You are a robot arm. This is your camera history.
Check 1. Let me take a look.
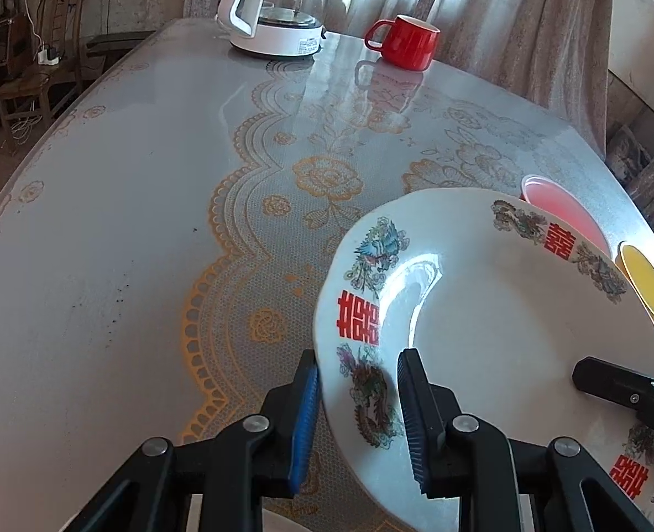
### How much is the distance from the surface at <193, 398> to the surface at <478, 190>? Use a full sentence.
The distance separating the surface at <193, 398> and the surface at <478, 190> is roughly 0.189 meters.

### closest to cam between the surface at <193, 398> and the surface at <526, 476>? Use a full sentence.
Between the surface at <193, 398> and the surface at <526, 476>, the one closer to the camera is the surface at <526, 476>.

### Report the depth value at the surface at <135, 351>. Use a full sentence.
The distance between the lens and the surface at <135, 351> is 0.153 meters.

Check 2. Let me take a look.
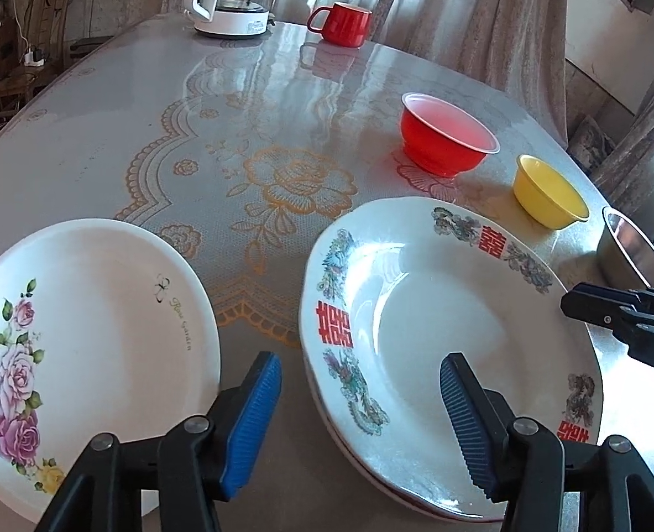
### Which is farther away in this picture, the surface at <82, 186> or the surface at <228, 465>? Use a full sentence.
Out of the surface at <82, 186> and the surface at <228, 465>, the one further from the camera is the surface at <82, 186>.

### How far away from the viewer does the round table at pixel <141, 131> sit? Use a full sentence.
Measured from the camera, the round table at pixel <141, 131> is 0.255 meters away.

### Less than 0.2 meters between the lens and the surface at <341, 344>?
yes

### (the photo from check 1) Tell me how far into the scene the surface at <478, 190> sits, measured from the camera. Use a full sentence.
The estimated depth of the surface at <478, 190> from the camera is 0.179 meters.

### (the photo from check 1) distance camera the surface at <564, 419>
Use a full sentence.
The surface at <564, 419> sits 0.131 meters from the camera.

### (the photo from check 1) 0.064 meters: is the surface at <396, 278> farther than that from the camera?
yes

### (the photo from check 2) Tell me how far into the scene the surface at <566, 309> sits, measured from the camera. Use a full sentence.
From where the picture was taken, the surface at <566, 309> is about 0.187 meters away.

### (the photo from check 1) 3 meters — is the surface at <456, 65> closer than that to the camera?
yes

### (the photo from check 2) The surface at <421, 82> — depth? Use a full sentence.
The range from the camera to the surface at <421, 82> is 0.554 meters.

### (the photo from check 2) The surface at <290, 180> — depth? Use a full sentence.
From the lens, the surface at <290, 180> is about 0.259 meters away.

